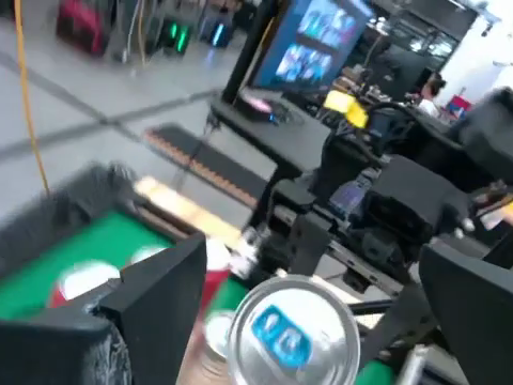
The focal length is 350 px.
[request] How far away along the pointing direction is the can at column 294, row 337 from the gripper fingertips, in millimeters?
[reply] approximately 17 mm
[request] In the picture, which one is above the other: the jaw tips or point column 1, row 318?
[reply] the jaw tips
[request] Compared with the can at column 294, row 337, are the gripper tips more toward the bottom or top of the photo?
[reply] top
